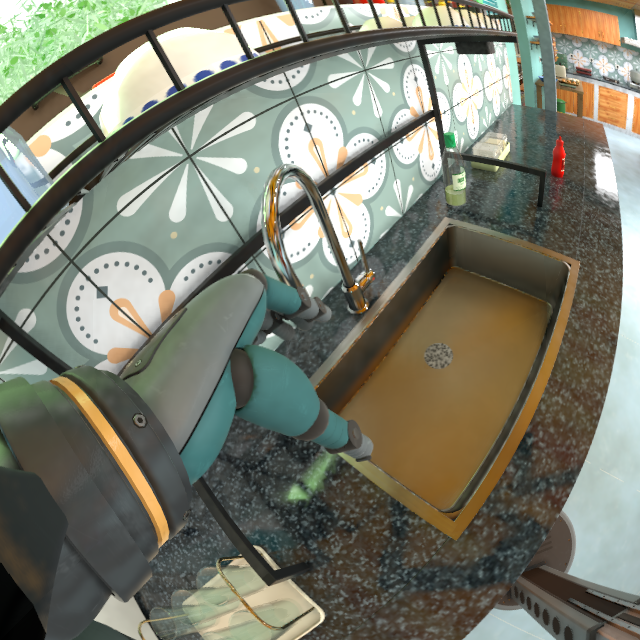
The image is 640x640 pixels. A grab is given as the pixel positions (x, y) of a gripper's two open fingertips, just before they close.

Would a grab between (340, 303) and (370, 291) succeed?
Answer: Yes

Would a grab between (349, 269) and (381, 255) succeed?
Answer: No

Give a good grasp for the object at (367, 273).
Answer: [[338, 297], [373, 288]]

